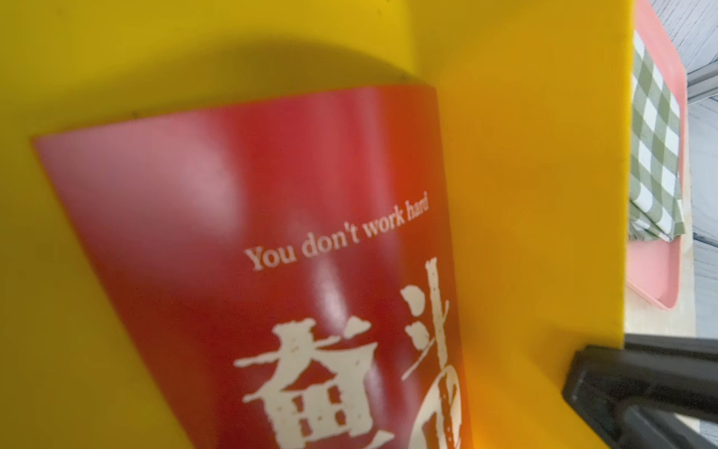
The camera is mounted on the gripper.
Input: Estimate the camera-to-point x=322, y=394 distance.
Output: Roughly 7.4 centimetres
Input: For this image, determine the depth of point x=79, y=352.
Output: Roughly 7.7 centimetres
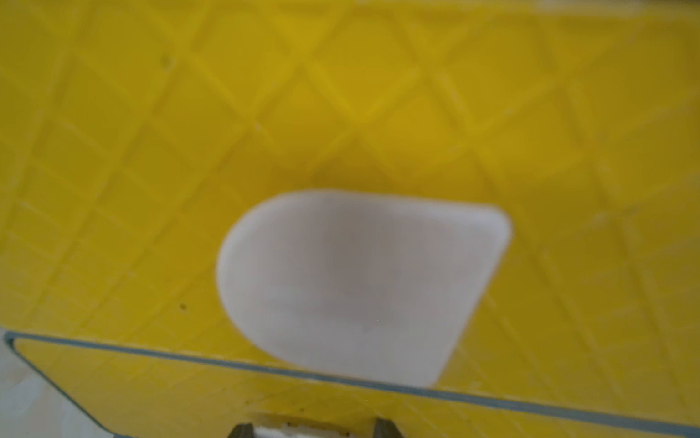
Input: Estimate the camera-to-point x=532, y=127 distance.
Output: Roughly 4.5 centimetres
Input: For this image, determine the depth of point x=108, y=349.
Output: Roughly 7.4 centimetres
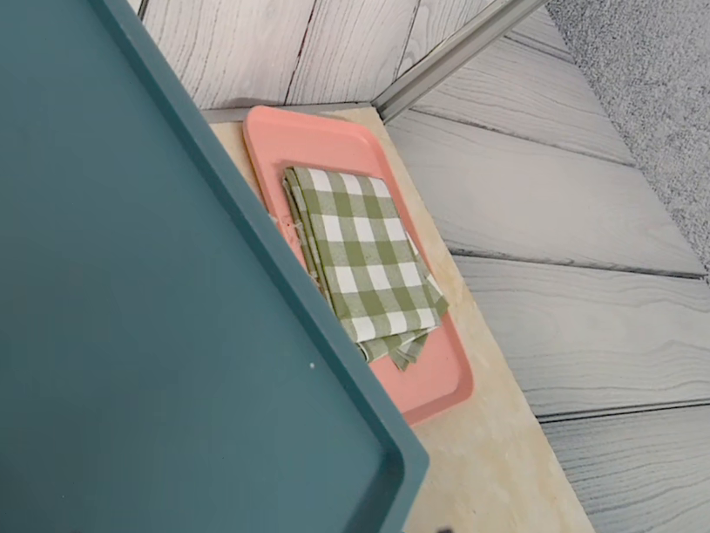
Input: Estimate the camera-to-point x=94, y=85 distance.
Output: Roughly 14.9 centimetres
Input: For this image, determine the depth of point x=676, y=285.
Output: Roughly 71.3 centimetres
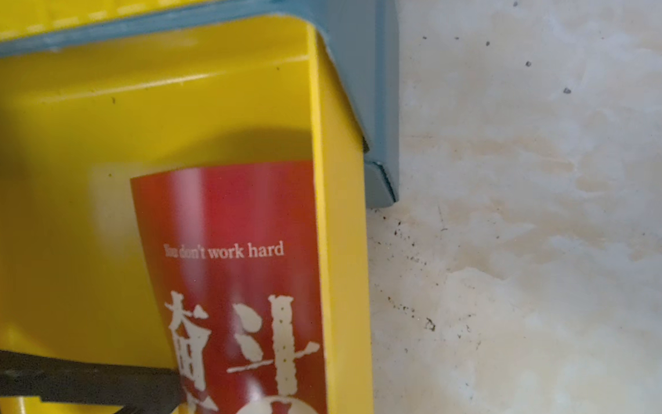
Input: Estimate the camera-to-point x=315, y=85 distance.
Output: Roughly 7.4 centimetres
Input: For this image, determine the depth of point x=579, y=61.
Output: Roughly 20.0 centimetres
